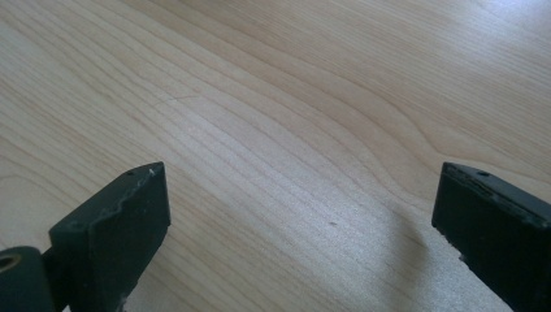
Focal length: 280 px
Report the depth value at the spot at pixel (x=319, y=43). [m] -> That's 0.154 metres.
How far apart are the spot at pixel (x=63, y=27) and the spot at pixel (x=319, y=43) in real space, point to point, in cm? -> Somewhere around 15.2 centimetres.
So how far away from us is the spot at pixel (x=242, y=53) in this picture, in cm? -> Roughly 15.2 centimetres.
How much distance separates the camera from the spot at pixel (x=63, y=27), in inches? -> It's roughly 6.6 inches from the lens.
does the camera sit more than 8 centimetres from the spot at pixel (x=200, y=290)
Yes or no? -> yes
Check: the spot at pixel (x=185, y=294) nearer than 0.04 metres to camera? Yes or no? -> no
